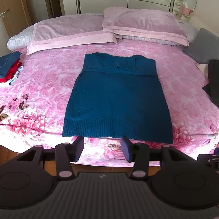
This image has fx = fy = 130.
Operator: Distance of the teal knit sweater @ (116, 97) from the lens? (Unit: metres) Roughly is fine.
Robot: 0.56 metres
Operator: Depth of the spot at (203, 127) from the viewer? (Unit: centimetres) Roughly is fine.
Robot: 49 centimetres
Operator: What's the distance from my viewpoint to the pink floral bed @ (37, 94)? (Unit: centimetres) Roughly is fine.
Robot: 59 centimetres
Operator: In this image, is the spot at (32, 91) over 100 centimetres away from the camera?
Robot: nope
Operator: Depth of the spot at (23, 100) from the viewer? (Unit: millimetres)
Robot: 554 millimetres
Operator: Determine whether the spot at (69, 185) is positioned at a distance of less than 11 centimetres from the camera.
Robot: yep
